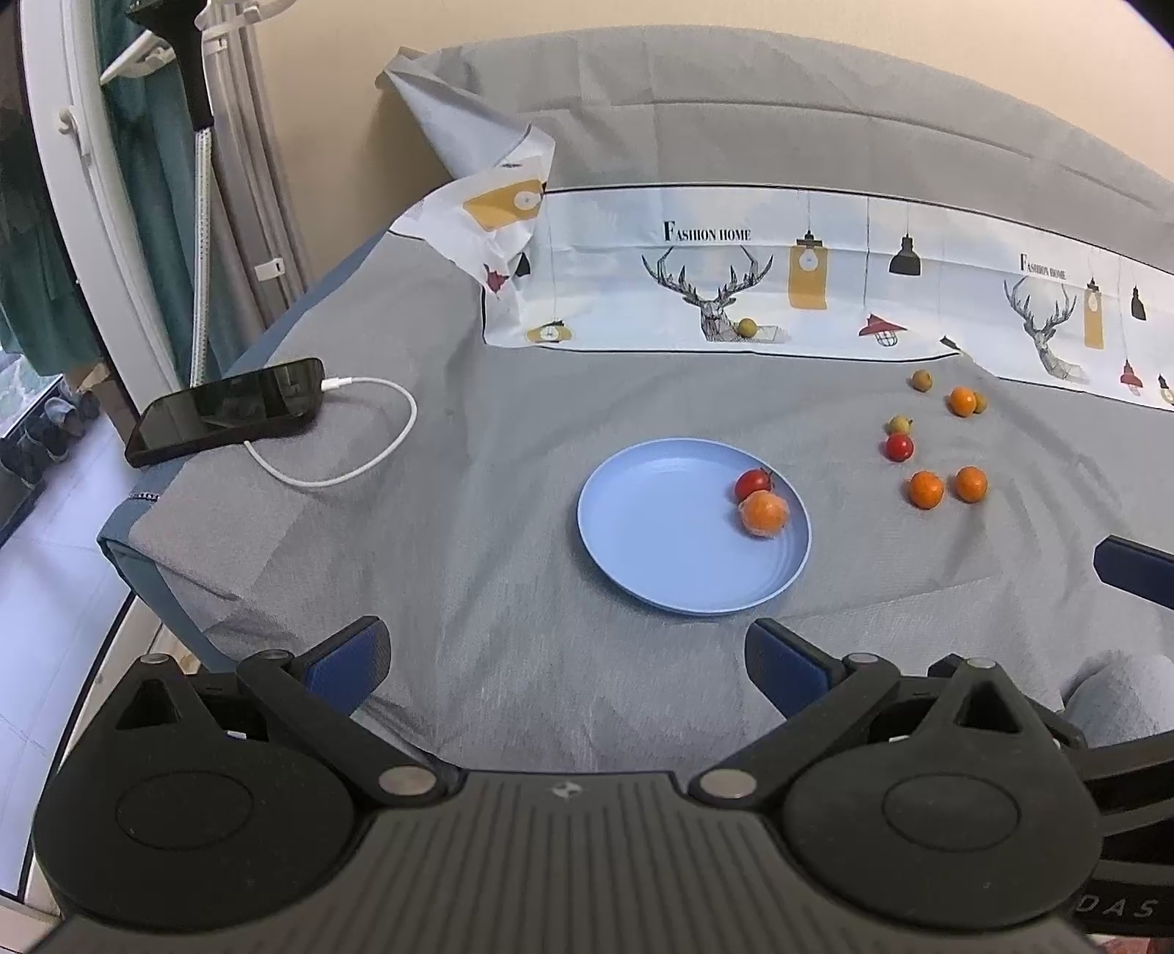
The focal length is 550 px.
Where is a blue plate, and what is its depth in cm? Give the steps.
Pixel: (658, 511)
Edge pixels: (580, 496), (807, 556)
Apparent size = √((807 - 580)² + (556 - 496)²) = 235 px
True size ≈ 19.5 cm
Distance = focal length × true size / apparent size = 550 × 19.5 / 235 = 45.6 cm
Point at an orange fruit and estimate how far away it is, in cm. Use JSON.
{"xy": [927, 488], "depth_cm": 44.9}
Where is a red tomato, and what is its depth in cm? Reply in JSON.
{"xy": [756, 478], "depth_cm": 46.3}
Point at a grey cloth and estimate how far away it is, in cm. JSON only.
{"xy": [523, 660], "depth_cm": 37.6}
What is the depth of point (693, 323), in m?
0.715
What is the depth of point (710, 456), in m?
0.502
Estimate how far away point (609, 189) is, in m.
0.672
